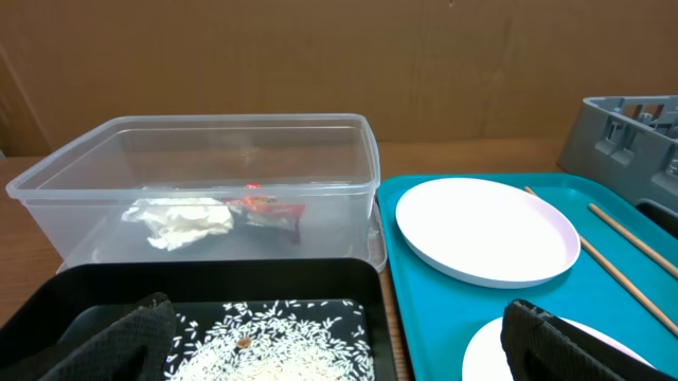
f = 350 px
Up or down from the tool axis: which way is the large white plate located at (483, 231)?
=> Move down.
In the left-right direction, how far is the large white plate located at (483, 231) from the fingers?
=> Probably 16 centimetres right.
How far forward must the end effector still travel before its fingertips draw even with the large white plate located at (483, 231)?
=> Looks like 25 centimetres.
